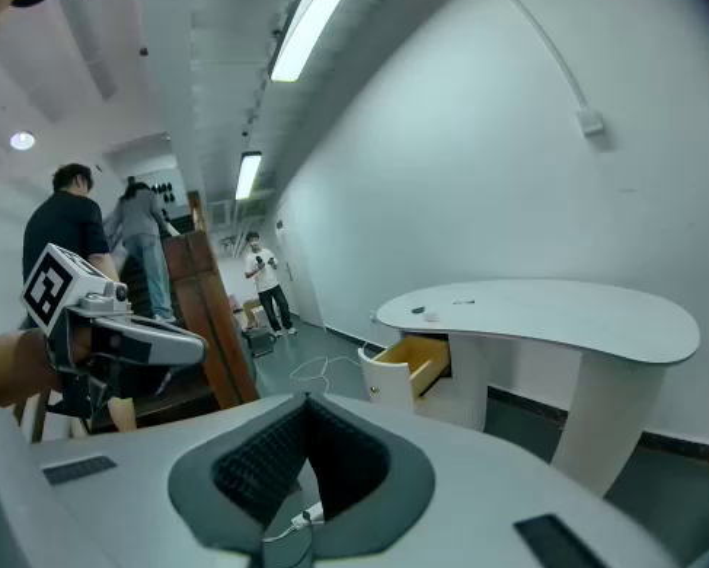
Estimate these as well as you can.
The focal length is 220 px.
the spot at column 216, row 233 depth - 13 ft
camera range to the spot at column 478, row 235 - 4 ft
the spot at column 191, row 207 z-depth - 7 ft
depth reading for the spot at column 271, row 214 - 12 ft
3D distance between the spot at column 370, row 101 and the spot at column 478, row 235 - 4 ft
